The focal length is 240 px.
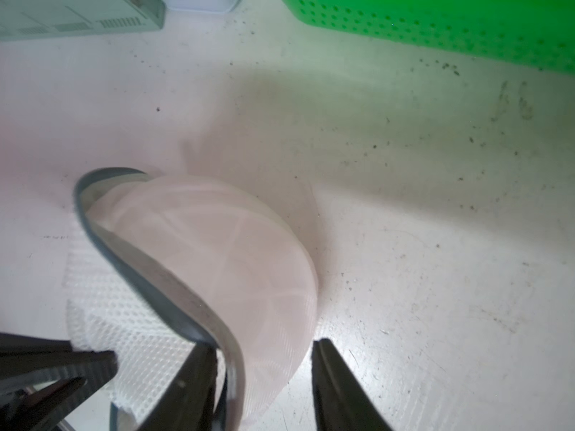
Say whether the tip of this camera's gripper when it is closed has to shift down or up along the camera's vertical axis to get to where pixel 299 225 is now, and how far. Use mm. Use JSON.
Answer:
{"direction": "up", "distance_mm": 43}

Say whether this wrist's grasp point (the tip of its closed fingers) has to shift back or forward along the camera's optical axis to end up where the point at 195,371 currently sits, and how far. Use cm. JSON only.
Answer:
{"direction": "back", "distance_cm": 2.2}

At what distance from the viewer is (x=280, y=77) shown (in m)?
0.198

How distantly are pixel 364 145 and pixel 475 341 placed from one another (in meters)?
0.141

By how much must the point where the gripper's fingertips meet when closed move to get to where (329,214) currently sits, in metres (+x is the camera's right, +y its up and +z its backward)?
(0.038, 0.051, -0.096)

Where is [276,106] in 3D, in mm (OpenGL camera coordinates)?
(-10, 84, -200)

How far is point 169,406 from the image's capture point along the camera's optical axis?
0.061 meters

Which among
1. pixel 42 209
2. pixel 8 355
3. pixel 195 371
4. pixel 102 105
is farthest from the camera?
pixel 42 209

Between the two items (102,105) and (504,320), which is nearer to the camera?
(504,320)

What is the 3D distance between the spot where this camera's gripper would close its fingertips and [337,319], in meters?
0.110

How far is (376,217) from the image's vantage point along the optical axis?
18.1cm

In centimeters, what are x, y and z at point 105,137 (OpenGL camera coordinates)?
(-21.0, 8.4, -26.1)

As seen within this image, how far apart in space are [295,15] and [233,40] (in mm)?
59

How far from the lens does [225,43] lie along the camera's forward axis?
0.211 m

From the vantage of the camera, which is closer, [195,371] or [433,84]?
[195,371]

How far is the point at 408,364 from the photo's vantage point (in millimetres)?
179

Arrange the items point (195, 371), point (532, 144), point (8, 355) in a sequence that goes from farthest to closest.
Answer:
point (532, 144) → point (8, 355) → point (195, 371)

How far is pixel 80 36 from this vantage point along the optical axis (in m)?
0.270

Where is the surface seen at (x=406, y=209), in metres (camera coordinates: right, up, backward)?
(0.082, 0.004, -0.175)

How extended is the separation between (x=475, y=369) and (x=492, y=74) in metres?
0.175

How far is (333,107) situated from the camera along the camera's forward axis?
0.187 metres

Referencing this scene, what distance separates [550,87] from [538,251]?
0.089 metres

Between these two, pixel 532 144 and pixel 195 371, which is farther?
pixel 532 144

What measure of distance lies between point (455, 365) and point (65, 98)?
46.5 centimetres

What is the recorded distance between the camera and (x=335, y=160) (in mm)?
188

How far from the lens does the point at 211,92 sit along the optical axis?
0.714ft

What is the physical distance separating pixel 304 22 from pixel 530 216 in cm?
19.3
